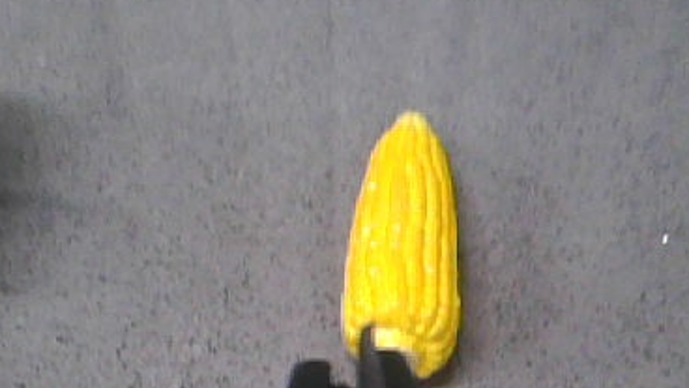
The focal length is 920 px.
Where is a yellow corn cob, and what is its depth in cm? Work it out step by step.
Position in the image: (401, 267)
Opposite edges: (349, 245), (455, 245)
Apparent size = 455 − 349 = 106 px
Physical size ≈ 4.8 cm
Distance = focal length × physical size / apparent size = 920 × 4.8 / 106 = 41.7 cm
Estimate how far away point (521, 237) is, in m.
0.478
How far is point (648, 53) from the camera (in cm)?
62.2
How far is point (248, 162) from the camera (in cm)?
52.8
